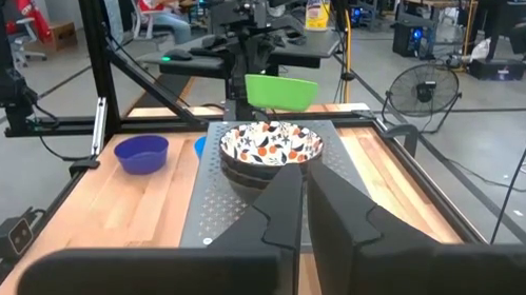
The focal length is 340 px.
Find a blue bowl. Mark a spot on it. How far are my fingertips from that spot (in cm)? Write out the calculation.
Where the fingertips would meet: pixel (304, 176), depth ~ 10.9 cm
Blue bowl: pixel (135, 163), depth ~ 73.2 cm
Forward = object depth - fingertip depth = 73.2 - 10.9 = 62.3 cm
Right of the fingertips ~ -30.3 cm
Down from the fingertips ~ 7.9 cm
Straight-line distance = sqrt(forward**2 + right**2 + down**2) = sqrt(62.3**2 + (-30.3)**2 + 7.9**2) = 69.7 cm
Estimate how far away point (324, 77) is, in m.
3.768
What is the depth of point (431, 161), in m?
2.456
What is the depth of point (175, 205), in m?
0.657
